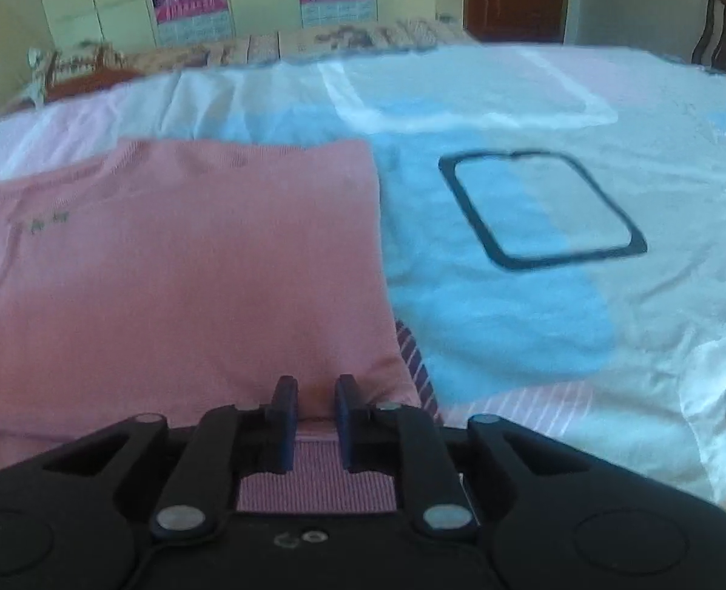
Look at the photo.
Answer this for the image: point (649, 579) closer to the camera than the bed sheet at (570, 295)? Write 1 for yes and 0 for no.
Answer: 1
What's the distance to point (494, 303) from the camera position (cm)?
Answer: 20.2 centimeters
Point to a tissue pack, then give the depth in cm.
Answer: I can't see the tissue pack here.
